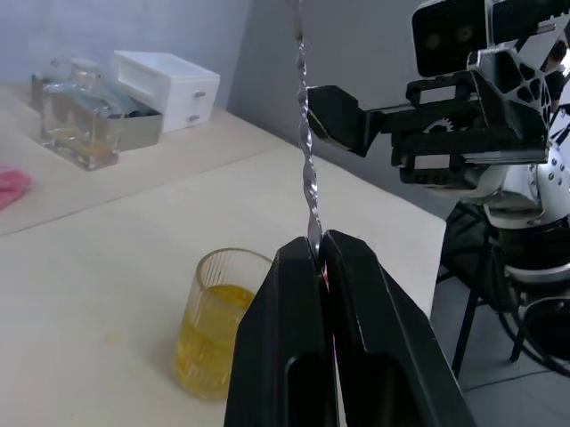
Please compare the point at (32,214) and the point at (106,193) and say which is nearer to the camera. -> point at (32,214)
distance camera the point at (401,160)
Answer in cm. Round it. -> 19
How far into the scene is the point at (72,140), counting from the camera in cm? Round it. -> 45
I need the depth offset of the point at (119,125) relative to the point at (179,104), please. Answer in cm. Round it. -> -17
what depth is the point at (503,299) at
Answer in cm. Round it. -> 33
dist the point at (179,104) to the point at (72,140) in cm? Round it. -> 23
